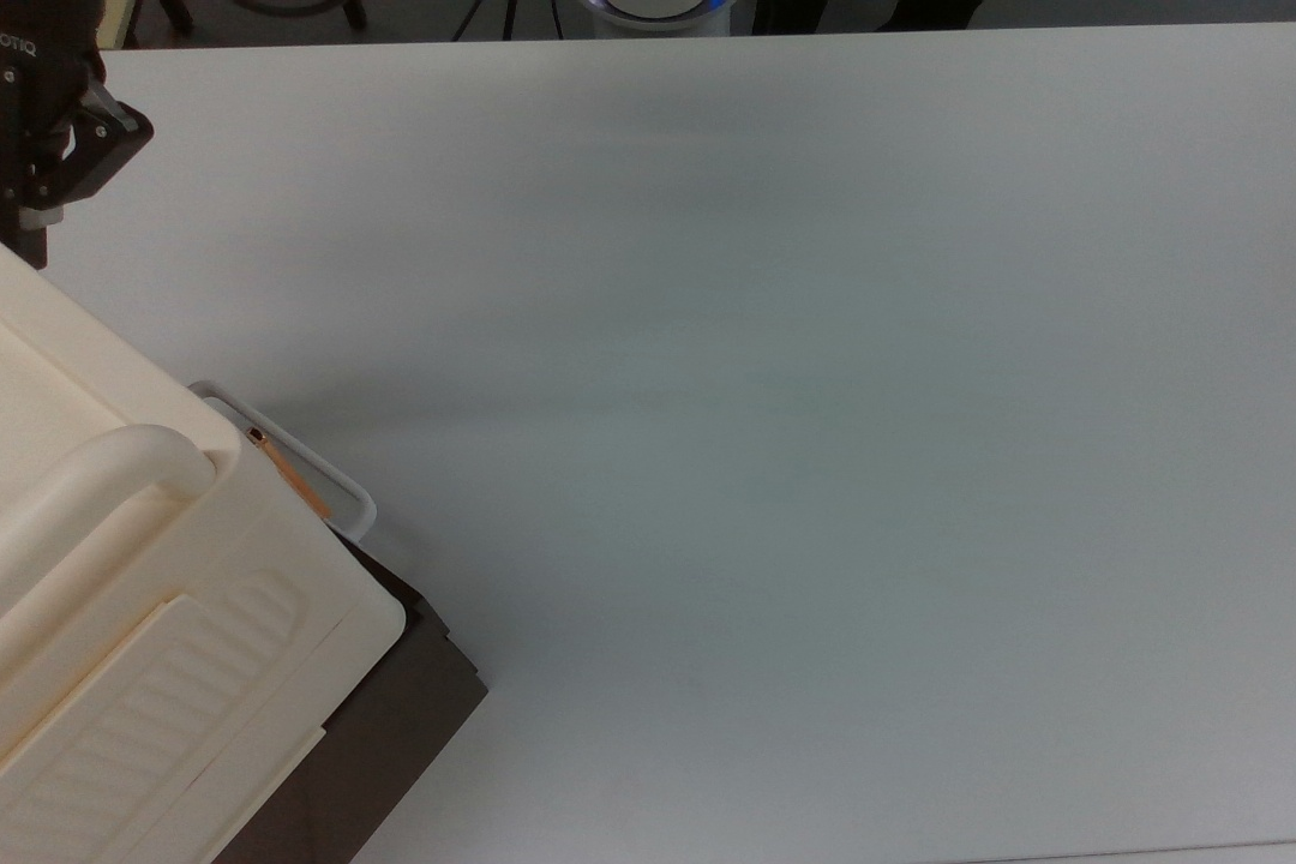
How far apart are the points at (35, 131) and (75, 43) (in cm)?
4.8
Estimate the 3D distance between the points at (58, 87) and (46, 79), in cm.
0.6
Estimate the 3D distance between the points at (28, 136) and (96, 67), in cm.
4.7
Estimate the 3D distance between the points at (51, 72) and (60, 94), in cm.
1.0
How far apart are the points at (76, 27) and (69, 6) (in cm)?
0.9
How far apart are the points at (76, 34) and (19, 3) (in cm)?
2.6
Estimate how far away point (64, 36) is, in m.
0.478
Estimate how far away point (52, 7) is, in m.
0.468
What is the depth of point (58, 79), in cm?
48.5
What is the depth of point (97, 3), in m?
0.489
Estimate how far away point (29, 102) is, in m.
0.492
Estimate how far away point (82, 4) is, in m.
0.479
